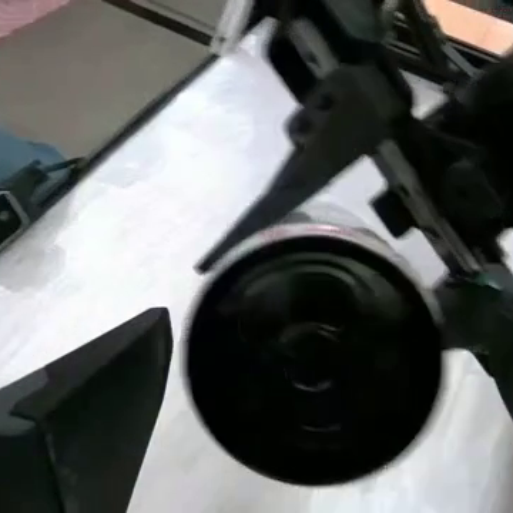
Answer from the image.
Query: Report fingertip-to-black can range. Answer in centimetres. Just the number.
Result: 1.1
